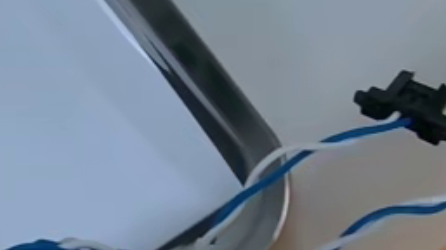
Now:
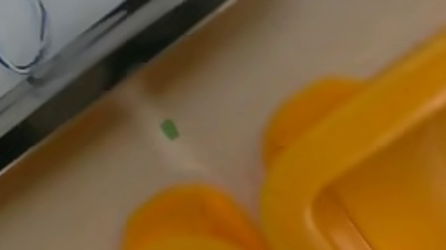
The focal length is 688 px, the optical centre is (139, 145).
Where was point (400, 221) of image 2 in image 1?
out of view
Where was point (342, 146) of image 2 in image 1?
out of view
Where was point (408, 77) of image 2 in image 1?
out of view
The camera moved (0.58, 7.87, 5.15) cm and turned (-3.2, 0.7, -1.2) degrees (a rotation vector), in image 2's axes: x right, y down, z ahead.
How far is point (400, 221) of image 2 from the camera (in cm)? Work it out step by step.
In image 1: out of view, so can't triangulate
Depth by eye ≈ 26.0 cm
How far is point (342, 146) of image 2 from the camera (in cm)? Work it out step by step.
In image 1: out of view, so can't triangulate
Depth by eye ≈ 18.6 cm
